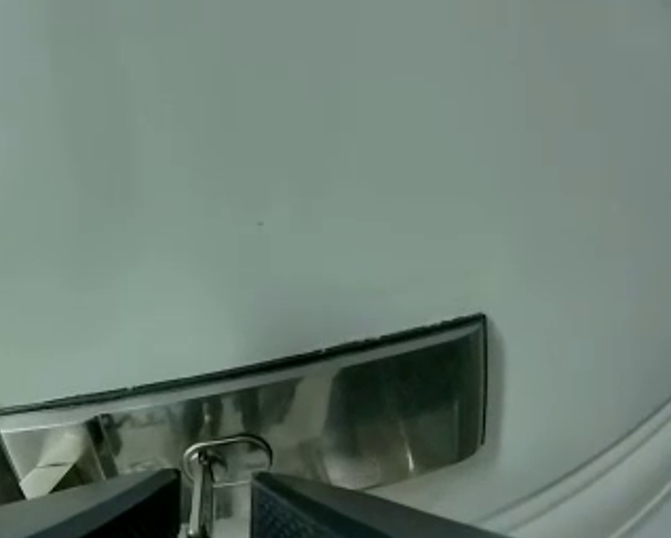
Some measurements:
camera range to the key @ (x=224, y=465) (m)	0.109
lens-to-steel lock plate @ (x=391, y=395) distance (m)	0.135
farther of pixel (x=416, y=275) and pixel (x=290, y=406)	pixel (x=416, y=275)
pixel (x=311, y=176) z-depth (m)	0.137
range to pixel (x=401, y=471) (m)	0.136
viewer distance to pixel (x=212, y=182) (m)	0.124
pixel (x=87, y=195) z-depth (m)	0.107
Euclidean the steel lock plate @ (x=391, y=395)–the key @ (x=224, y=465) (m)	0.077
